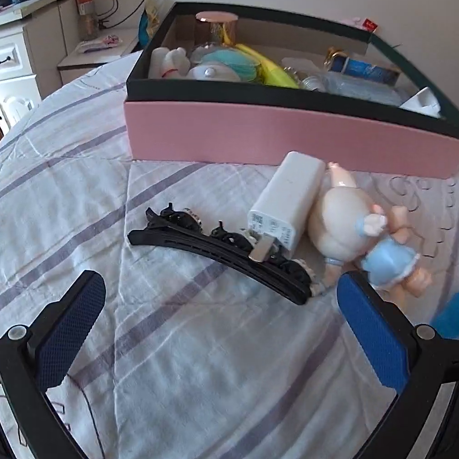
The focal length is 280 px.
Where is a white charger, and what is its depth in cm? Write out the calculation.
Position in the image: (287, 206)
Opposite edges: (258, 198), (307, 217)
Size in the image = sqrt((307 - 258)^2 + (217 - 198)^2) = 53 px
Real size ≈ 2.5 cm
Distance = focal length * real size / size in the image = 280 * 2.5 / 53 = 13.2 cm
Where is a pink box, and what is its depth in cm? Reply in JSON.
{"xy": [294, 136], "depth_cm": 17.5}
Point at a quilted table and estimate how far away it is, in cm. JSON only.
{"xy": [53, 184], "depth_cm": 16.2}
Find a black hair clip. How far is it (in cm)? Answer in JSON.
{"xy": [221, 257], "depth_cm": 13.0}
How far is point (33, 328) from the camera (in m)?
0.06
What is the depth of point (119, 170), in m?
0.18
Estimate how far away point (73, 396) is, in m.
0.09
